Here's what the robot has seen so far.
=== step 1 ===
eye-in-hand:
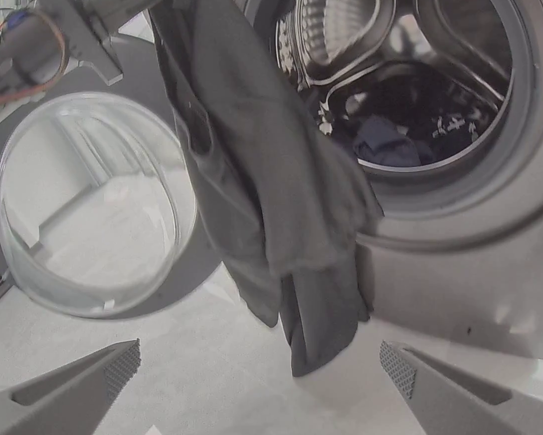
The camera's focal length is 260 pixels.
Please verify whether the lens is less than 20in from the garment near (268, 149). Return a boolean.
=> true
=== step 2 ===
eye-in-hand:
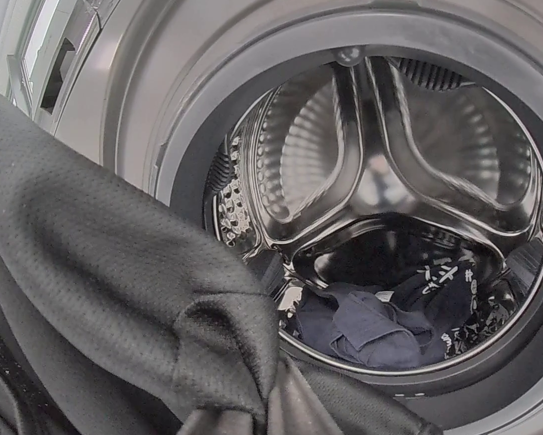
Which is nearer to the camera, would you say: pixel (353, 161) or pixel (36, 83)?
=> pixel (36, 83)
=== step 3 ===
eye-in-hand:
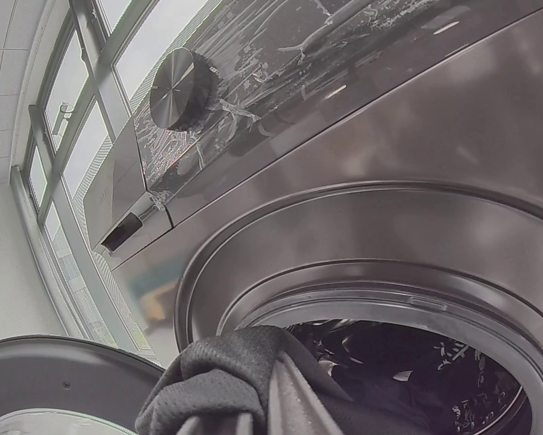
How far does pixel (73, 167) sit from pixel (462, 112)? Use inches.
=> about 106.7in
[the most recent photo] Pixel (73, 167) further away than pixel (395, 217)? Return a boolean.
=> true
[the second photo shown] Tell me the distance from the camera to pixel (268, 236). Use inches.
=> about 21.4in
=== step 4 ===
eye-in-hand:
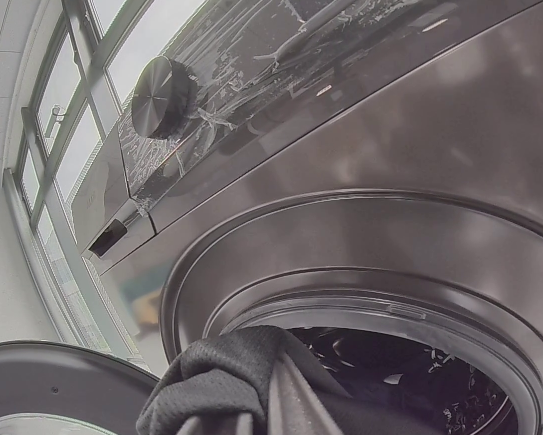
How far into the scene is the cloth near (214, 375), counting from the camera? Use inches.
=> about 2.5in
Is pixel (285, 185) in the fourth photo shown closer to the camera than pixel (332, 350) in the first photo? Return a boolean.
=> true
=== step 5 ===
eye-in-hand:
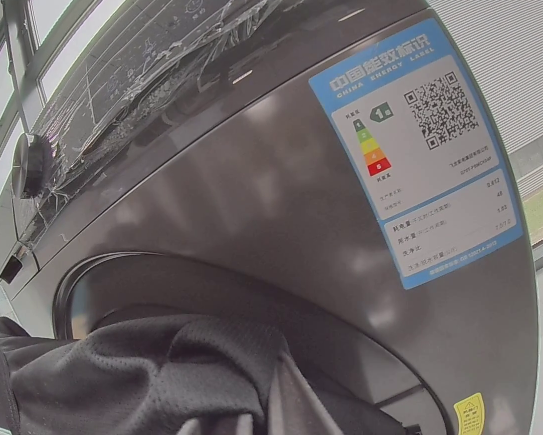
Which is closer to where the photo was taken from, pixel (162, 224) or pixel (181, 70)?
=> pixel (181, 70)
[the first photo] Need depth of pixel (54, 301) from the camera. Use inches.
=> about 12.7in
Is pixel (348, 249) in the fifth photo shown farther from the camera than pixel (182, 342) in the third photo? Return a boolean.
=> false
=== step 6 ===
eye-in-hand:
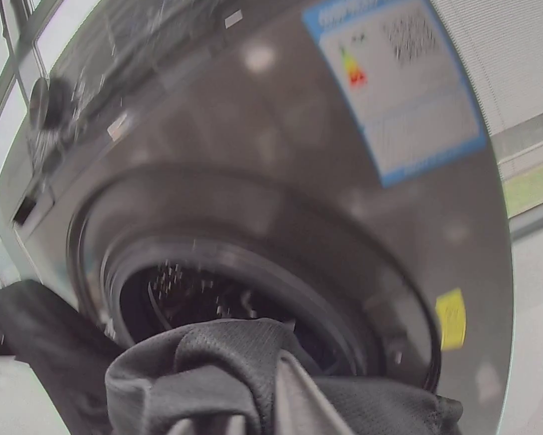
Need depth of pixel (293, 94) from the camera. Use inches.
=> about 5.6in
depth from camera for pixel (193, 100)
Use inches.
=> about 6.2in
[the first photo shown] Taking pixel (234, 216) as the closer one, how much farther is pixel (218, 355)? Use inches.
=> about 13.8in
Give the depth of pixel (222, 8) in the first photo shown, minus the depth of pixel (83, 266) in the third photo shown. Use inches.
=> -76.5in
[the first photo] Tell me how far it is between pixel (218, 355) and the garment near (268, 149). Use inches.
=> about 22.1in
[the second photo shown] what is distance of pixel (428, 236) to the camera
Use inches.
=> about 15.3in
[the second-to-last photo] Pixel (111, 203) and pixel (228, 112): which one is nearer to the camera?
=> pixel (228, 112)
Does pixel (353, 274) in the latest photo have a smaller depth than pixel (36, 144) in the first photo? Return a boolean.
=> true
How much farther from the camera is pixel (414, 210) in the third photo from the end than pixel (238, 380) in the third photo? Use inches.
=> 2.4in
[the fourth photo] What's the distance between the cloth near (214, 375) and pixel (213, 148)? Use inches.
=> about 5.2in
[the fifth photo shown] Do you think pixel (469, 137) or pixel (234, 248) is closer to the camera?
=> pixel (469, 137)
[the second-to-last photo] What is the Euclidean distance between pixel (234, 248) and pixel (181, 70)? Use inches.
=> about 3.9in
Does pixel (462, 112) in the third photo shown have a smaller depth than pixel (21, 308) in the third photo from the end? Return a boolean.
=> true
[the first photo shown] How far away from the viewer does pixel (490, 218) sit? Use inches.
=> about 9.8in
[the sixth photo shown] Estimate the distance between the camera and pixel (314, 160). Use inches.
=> about 6.1in
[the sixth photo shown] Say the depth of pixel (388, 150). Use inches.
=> about 5.6in
